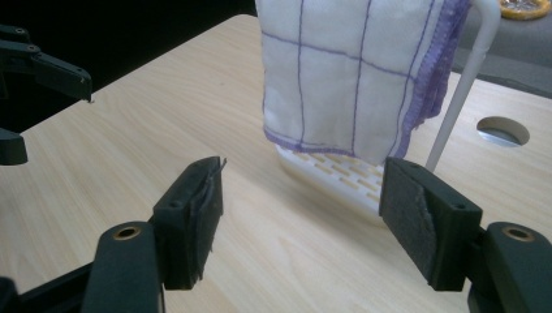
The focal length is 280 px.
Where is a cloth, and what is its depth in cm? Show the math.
Pixel: (345, 72)
Endpoints: (264, 82), (447, 82)
Size in the image = 447 - 264 = 183 px
Real size ≈ 13.2 cm
Depth = focal length * real size / size in the image = 280 * 13.2 / 183 = 20.2 cm
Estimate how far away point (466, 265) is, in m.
0.069
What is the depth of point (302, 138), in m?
0.242
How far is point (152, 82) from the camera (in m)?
0.491
